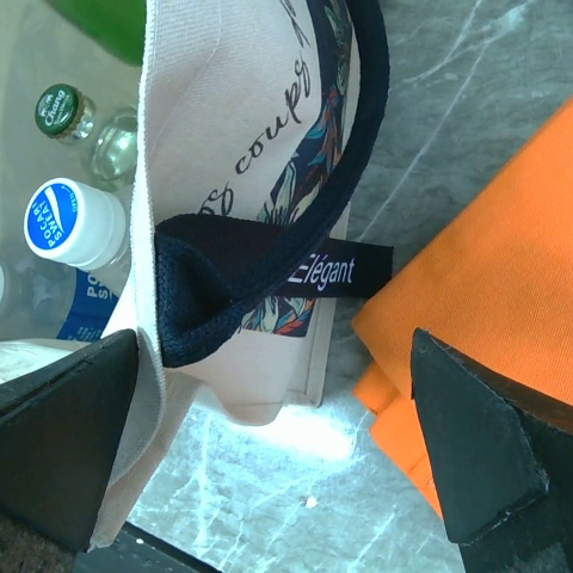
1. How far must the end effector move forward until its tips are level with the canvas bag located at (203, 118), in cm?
The canvas bag located at (203, 118) is 3.7 centimeters ahead.
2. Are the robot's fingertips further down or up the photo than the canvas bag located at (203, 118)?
The robot's fingertips are further down in the photo.
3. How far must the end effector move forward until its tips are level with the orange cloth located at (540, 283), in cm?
The orange cloth located at (540, 283) is 8.4 centimeters ahead.
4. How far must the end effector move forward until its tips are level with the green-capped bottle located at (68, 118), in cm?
The green-capped bottle located at (68, 118) is 12.6 centimeters ahead.
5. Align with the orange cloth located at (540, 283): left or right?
It's right for the orange cloth located at (540, 283).
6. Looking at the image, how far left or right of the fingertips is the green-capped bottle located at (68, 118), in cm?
10.4 centimeters left, roughly.
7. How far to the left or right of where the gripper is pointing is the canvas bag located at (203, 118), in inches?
That's 0.7 inches left.
